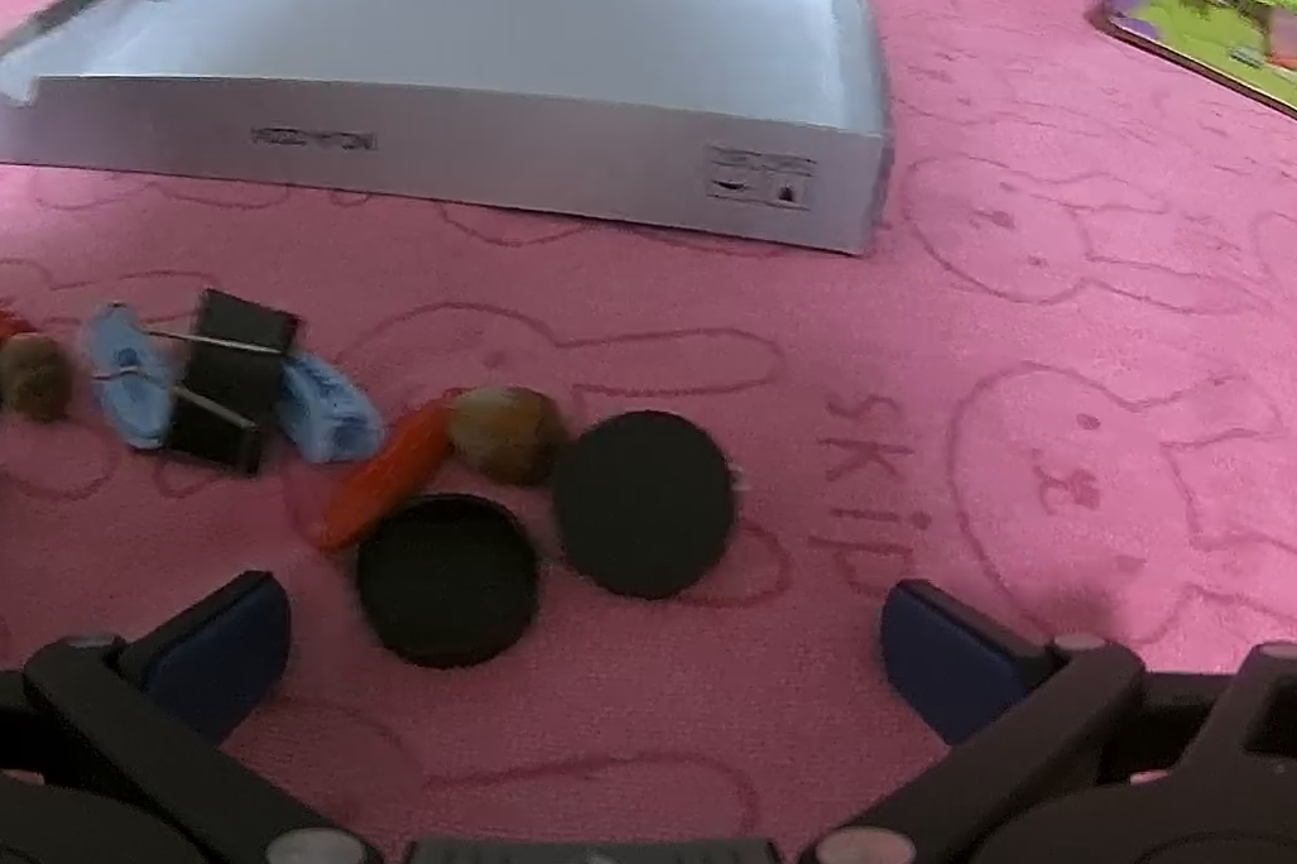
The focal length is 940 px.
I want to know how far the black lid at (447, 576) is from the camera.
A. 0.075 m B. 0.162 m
B
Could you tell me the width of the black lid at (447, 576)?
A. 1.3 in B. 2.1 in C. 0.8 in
A
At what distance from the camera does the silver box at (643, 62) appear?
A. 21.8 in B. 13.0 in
B
